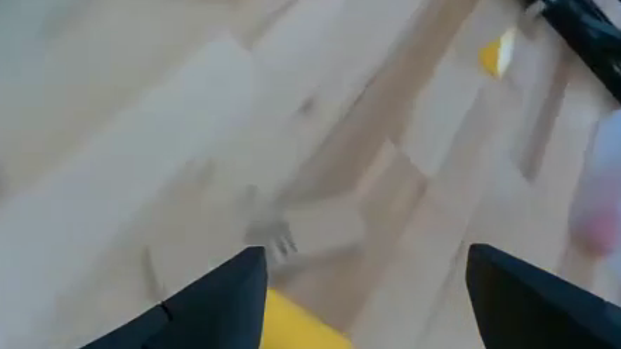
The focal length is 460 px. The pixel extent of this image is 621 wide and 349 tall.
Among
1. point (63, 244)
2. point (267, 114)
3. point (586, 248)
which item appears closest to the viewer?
point (63, 244)

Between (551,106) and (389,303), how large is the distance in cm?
29.2

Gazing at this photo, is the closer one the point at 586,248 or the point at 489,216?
the point at 489,216

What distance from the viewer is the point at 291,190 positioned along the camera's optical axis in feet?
0.897

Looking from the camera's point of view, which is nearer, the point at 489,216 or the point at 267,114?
the point at 267,114

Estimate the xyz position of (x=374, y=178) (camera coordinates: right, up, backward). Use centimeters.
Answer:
(4.4, -0.2, -30.7)

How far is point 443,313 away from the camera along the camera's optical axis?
0.967 feet

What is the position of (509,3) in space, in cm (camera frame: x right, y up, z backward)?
(20.8, 17.8, -47.1)

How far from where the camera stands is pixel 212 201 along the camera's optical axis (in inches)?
9.77

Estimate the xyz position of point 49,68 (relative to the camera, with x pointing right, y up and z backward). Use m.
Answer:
(-0.131, 0.053, -0.233)

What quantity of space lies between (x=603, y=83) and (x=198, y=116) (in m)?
0.479

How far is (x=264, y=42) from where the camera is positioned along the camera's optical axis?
0.992 ft

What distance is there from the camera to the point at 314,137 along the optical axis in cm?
29.5

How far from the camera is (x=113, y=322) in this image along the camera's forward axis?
0.676ft

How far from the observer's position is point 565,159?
0.424m

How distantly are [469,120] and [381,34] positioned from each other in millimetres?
102

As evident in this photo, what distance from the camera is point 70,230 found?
0.694 feet

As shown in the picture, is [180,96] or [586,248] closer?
[180,96]

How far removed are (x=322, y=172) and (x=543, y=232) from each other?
0.211m

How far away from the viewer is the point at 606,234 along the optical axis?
37.5cm

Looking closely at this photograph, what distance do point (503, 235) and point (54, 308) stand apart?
30.1 centimetres

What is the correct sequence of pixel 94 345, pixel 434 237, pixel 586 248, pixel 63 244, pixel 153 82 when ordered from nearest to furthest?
1. pixel 94 345
2. pixel 63 244
3. pixel 153 82
4. pixel 434 237
5. pixel 586 248

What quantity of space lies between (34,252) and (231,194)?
3.80 inches
